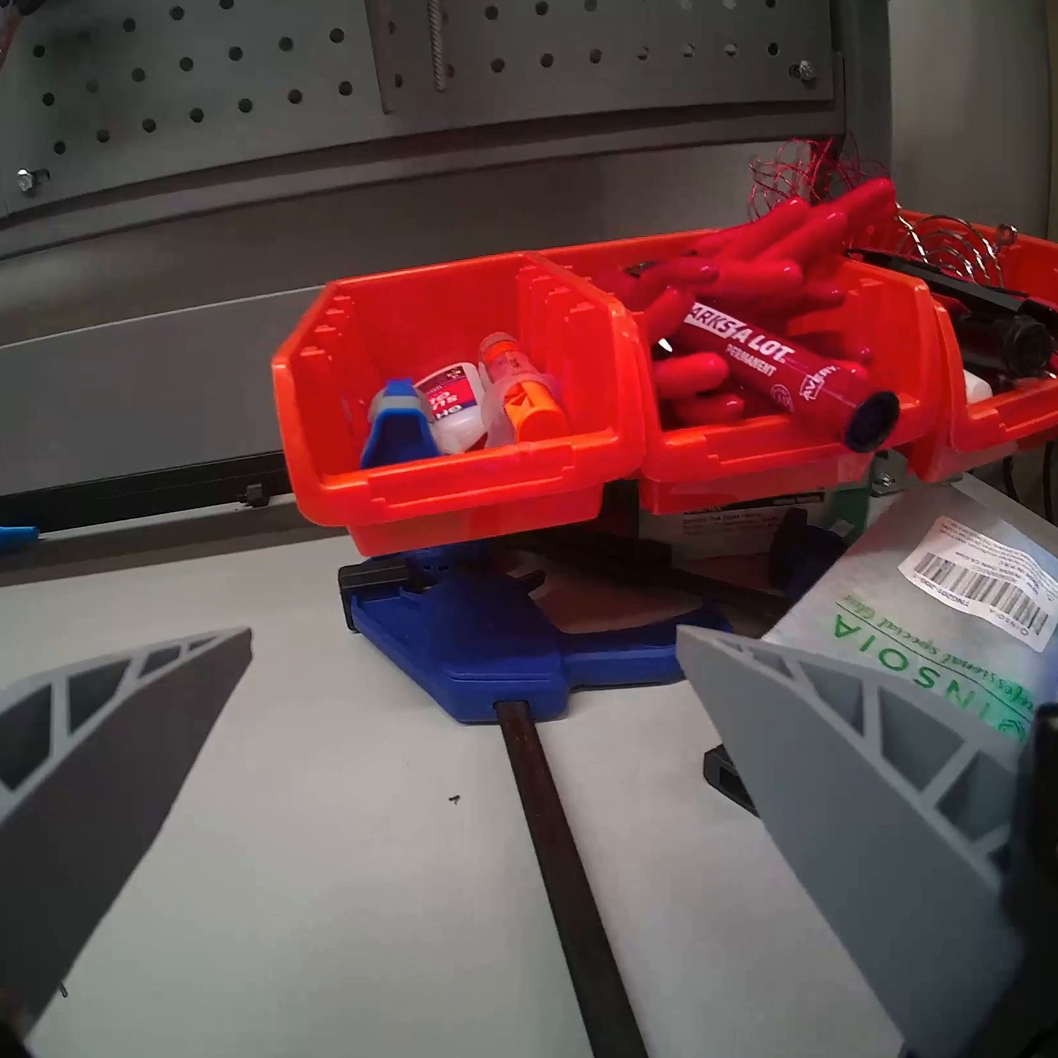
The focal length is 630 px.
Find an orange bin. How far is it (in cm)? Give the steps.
Location: (315, 371)
Opposite edges: (281, 430), (647, 370)
Size in the image = √((647 - 281)² + (430 - 370)²) = 371 px
Real size ≈ 10.6 cm
Depth = focal length · real size / size in the image = 630 · 10.6 / 371 = 18.0 cm
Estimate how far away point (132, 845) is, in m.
0.074
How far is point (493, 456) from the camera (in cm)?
18.3
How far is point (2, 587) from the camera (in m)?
0.395
